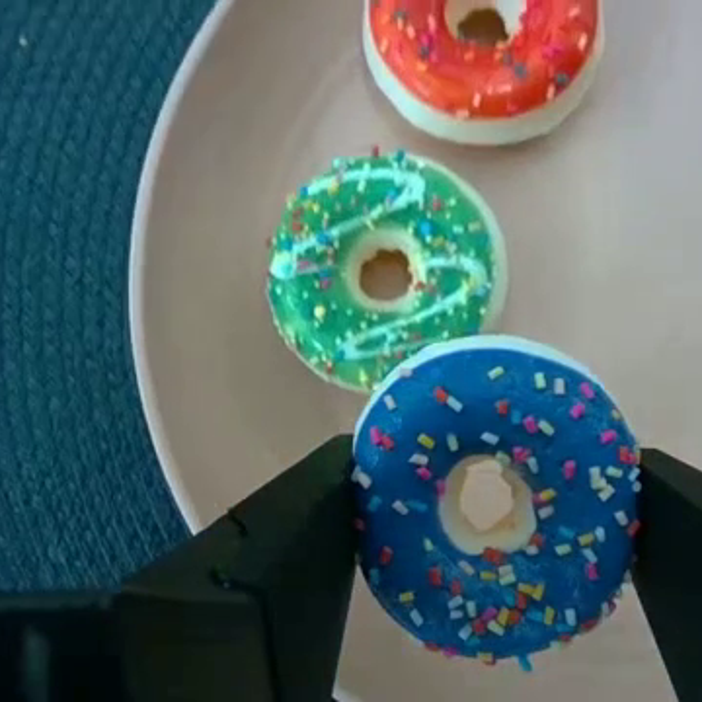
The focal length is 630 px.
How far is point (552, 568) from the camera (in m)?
0.086
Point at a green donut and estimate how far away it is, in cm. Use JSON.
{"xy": [385, 270], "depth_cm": 12.9}
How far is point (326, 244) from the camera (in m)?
0.121
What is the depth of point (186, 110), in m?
0.121
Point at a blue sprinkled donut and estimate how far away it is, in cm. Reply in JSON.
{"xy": [492, 500], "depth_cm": 9.4}
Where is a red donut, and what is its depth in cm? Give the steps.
Position in the image: (482, 61)
Endpoints: (371, 73), (593, 73)
Span in the image = 593 - 371 = 222 px
True span ≈ 4.5 cm
Depth = focal length * true span / span in the image = 630 * 4.5 / 222 = 12.8 cm
